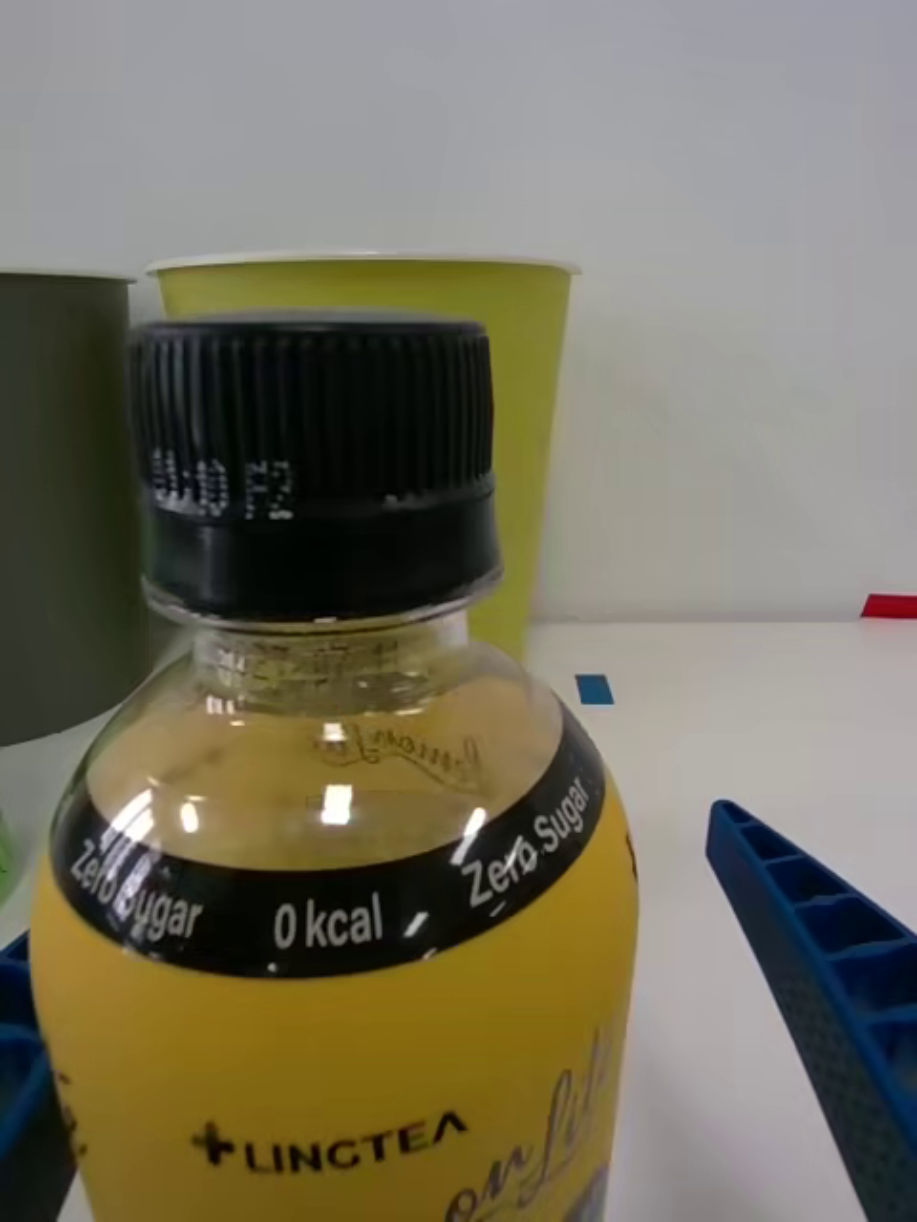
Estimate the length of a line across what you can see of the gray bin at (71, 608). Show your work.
Physical span ~ 22.8 cm
Edges: (74, 273), (74, 722)
Apparent span = 722 - 273 = 449 px
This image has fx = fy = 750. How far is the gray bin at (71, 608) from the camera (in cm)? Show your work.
Depth = focal length * physical span / apparent span = 750 * 22.8 / 449 = 38.1 cm
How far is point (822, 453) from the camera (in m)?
0.502
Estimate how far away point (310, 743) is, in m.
0.063
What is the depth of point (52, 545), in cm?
36.7
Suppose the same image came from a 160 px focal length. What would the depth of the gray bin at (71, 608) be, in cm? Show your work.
Depth = focal length * physical span / apparent span = 160 * 22.8 / 449 = 8.1 cm
